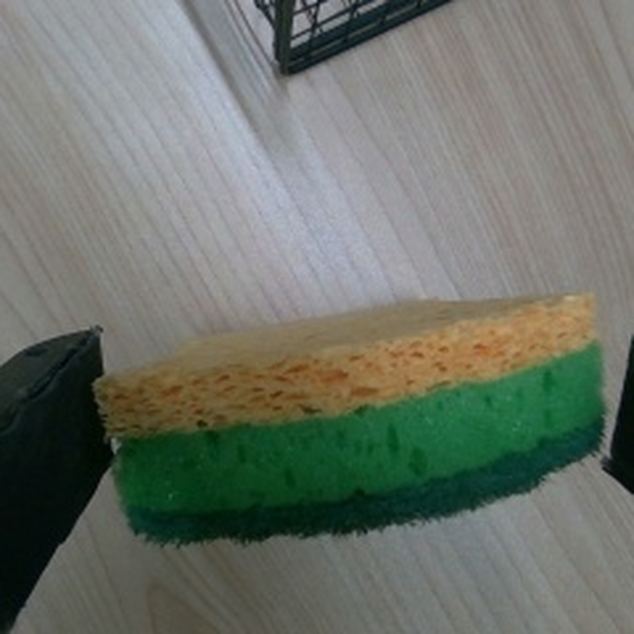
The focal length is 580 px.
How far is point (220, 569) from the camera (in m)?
0.175
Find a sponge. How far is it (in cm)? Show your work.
Position in the image: (371, 418)
Endpoints: (113, 464), (600, 379)
Size in the image = sqrt((600 - 113)**2 + (464 - 379)**2) = 494 px
Actual size ~ 7.3 cm
Depth = focal length * actual size / size in the image = 580 * 7.3 / 494 = 8.6 cm
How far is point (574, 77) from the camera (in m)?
0.185
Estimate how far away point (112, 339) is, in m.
0.172
